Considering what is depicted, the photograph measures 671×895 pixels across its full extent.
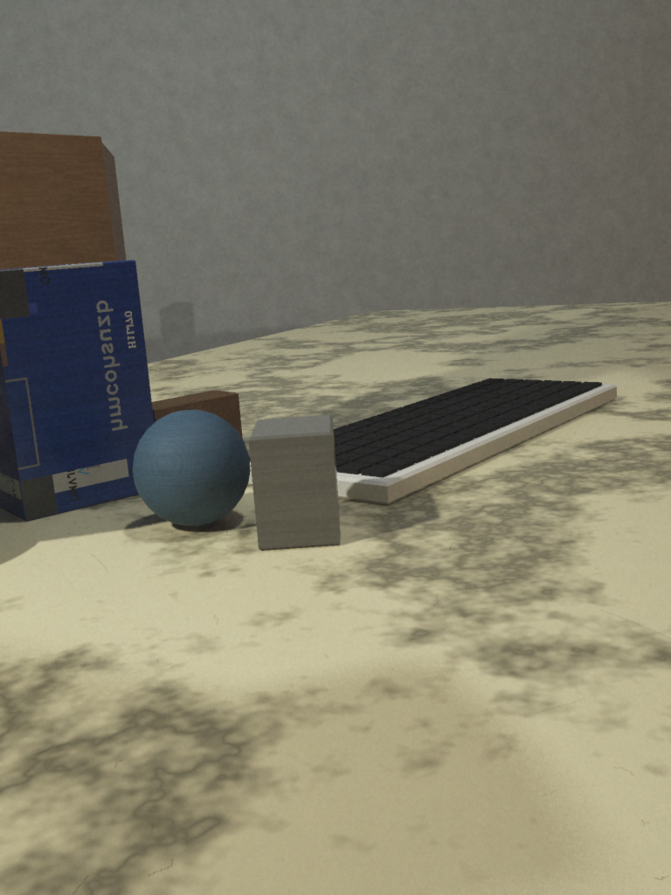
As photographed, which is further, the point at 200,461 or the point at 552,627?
the point at 200,461

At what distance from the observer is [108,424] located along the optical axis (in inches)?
23.51

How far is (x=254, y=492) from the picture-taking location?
478 millimetres

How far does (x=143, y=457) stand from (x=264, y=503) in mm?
80

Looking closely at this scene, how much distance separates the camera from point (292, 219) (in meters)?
3.986

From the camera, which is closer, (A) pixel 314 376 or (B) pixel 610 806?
(B) pixel 610 806

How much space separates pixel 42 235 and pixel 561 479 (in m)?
1.037

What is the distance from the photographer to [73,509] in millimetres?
590

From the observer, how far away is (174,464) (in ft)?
1.650

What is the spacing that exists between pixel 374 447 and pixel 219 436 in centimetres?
14.8

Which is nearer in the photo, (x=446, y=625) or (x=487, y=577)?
(x=446, y=625)

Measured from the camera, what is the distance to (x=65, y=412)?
578 millimetres

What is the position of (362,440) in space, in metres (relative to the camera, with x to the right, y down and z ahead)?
(0.019, -0.005, 0.652)

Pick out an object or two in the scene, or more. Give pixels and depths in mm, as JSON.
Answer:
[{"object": "keyboard", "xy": [452, 433], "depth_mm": 659}, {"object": "block", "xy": [294, 482], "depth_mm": 477}]

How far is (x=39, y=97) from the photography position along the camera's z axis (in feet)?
12.279

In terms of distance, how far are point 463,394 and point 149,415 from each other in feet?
0.996

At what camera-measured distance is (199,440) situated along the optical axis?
0.508 meters

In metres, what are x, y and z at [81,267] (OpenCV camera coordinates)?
(-0.156, -0.111, 0.573)
